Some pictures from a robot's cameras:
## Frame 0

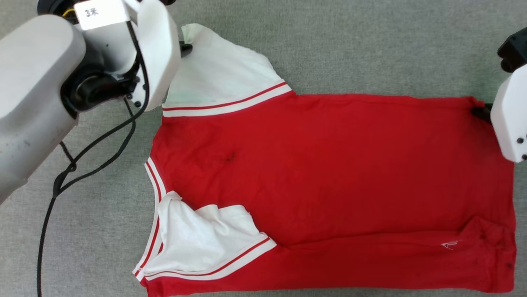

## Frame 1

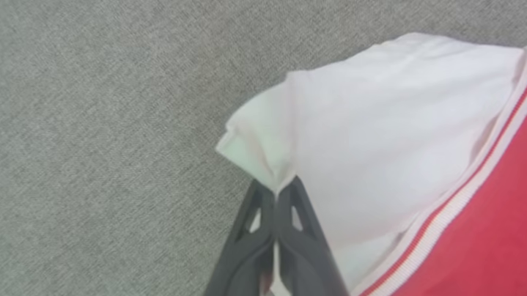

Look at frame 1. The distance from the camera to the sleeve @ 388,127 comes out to 0.159 m.
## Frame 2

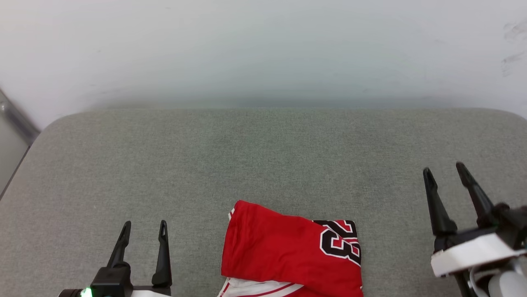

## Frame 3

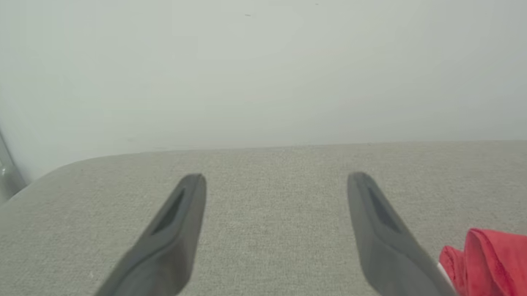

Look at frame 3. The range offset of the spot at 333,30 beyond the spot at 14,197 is 0.152 m.
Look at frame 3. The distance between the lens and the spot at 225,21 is 0.645 m.
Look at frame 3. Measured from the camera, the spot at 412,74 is 0.639 m away.
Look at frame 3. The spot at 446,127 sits 0.673 m from the camera.
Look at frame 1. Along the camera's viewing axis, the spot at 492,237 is 0.157 m out.
